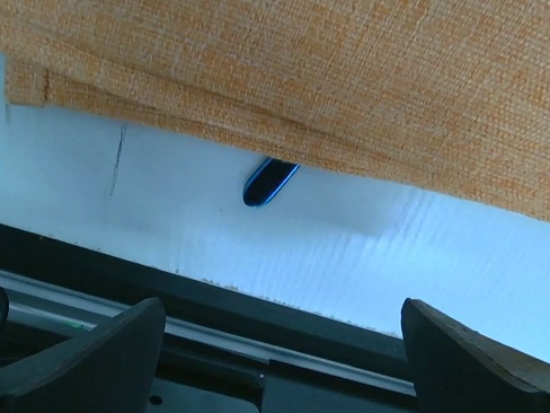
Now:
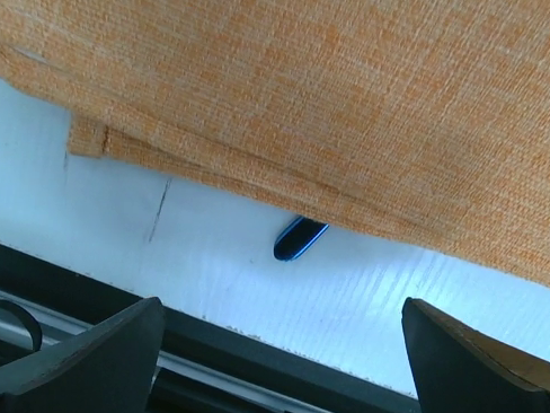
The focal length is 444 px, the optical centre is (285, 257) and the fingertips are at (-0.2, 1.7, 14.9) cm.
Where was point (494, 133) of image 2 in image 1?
[470, 51]
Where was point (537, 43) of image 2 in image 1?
out of view
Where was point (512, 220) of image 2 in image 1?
[491, 147]
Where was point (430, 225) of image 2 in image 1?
[405, 157]
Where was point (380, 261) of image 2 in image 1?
[355, 199]
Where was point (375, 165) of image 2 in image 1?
[344, 95]
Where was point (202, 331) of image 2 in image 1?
[177, 285]
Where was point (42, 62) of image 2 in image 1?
out of view
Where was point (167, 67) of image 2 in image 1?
out of view
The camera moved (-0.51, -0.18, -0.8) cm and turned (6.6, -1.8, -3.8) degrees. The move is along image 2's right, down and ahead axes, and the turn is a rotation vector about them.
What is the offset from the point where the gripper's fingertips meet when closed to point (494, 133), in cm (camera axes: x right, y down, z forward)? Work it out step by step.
Same point in image 1: (470, 51)
Lens distortion: small
With the camera's turn undone = (470, 51) rotated by (-6.6, 1.8, 3.8) degrees = (489, 120)
Disparity in y = 120 − 133 = -13 px
Pixels from centre = 120 − 257 = -137 px
Depth = (focal length × move down − pixels from centre × move ahead) ÷ disparity = (444 × (-0.18) − (-137) × (-0.8)) ÷ (-13) = (-79.92 − 109.6) ÷ (-13) = -189.52 ÷ (-13) = 14.6 cm
Right of the camera = (x − centre x) × depth ÷ focal length = (494 − 285) × 14.6 ÷ 444 = 6.9 cm
Down from the camera = (y − centre y) × depth ÷ focal length = (133 − 257) × 14.6 ÷ 444 = -4.1 cm
From the fingertips = (right, down, depth) − fingertips = (6.9, -4.1, 14.6) − (-0.2, 1.7, 14.9) = (7.1, -5.8, -0.3) cm
Between the fingers? no
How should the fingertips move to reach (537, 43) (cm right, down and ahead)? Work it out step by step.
Same point in image 1: out of view, so can't triangulate
Estimated depth ≈ 13.0 cm
Right of the camera ≈ 7.5 cm
Down from the camera ≈ -6.4 cm
From the fingertips = (right, down, depth) − fingertips = (7.5, -6.4, 13.0) − (-0.2, 1.7, 14.9) = (7.7, -8.1, -1.9) cm
Between the fingers? no
